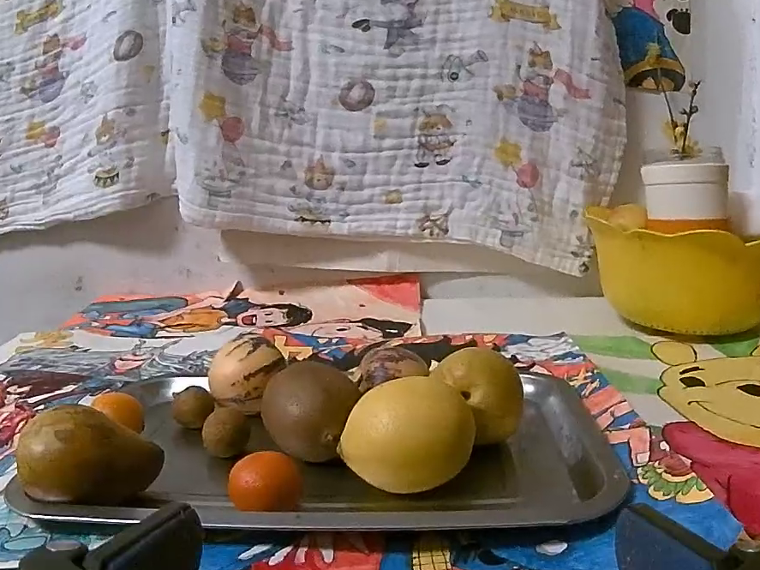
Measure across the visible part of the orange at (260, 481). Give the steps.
True span ≈ 3.4 cm
Edges: (227, 481), (302, 481)
Span in the image = 302 - 227 = 75 px
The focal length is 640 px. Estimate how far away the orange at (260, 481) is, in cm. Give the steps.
Depth = focal length × true span / span in the image = 640 × 3.4 / 75 = 29.0 cm
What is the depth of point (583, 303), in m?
0.664
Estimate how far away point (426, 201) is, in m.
0.642
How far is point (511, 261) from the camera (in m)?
0.675
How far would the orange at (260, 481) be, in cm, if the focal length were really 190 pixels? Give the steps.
Depth = focal length × true span / span in the image = 190 × 3.4 / 75 = 8.6 cm
